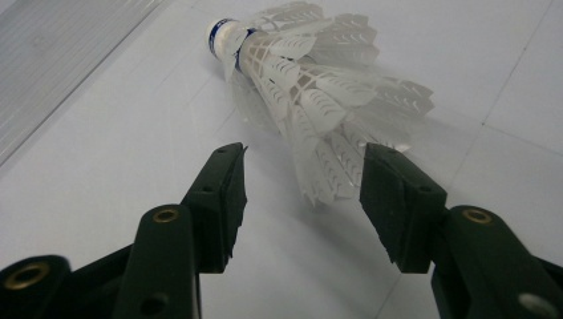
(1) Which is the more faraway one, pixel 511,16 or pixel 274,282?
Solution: Pixel 511,16
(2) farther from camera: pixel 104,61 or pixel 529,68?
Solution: Pixel 104,61
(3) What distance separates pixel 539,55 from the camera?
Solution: 15.0 cm
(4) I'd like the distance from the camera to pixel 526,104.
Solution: 14.2 cm
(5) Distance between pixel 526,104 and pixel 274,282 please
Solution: 15.0 cm
